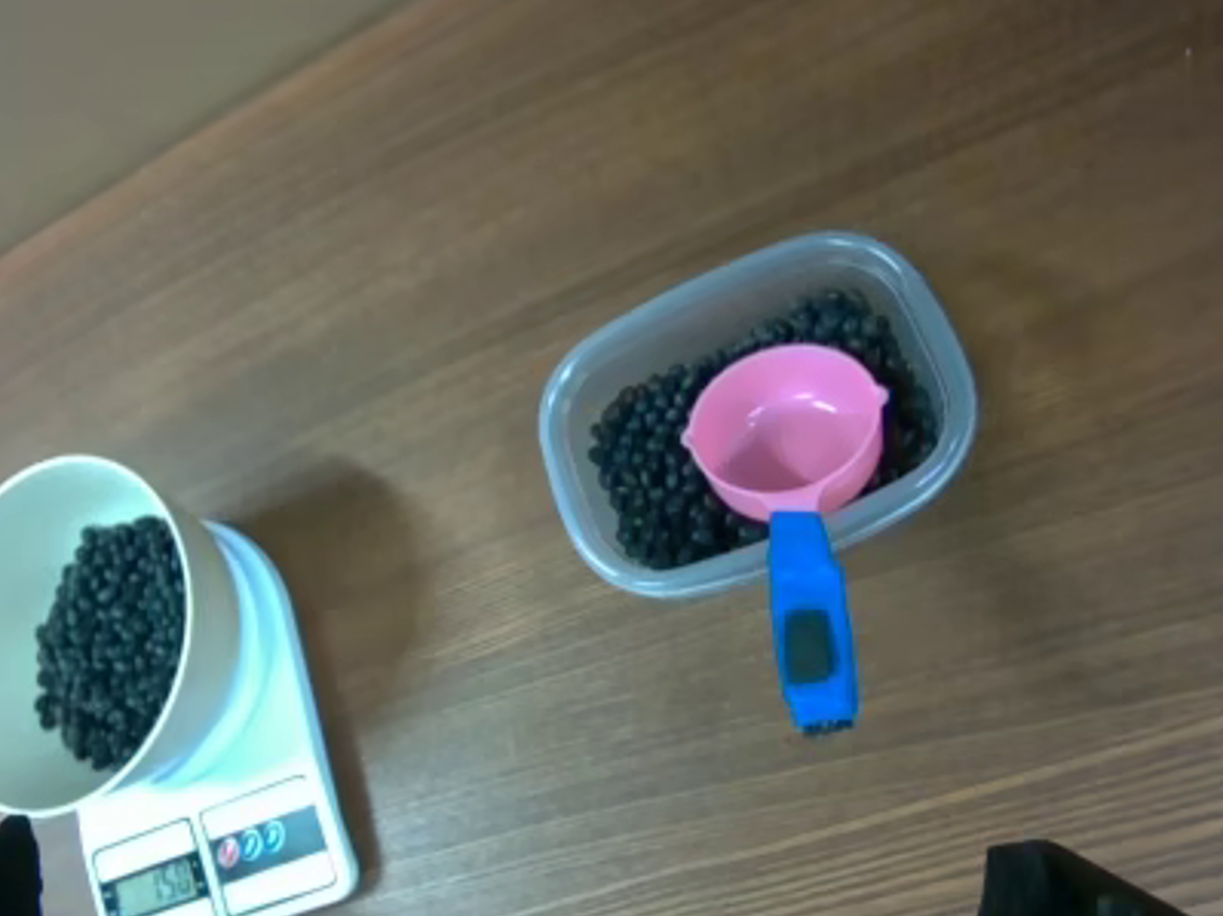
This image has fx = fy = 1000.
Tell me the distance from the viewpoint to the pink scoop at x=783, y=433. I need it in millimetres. Roughly 414mm from the viewpoint.
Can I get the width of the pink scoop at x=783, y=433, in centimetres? Around 7.6cm, I'd say.
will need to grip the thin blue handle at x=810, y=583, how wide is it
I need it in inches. Maybe 1.0in.
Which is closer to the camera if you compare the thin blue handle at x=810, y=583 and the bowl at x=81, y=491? The thin blue handle, it seems.
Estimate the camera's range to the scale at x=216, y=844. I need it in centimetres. Maybe 49.7cm.
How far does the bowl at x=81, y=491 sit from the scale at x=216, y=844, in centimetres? Around 18.9cm.
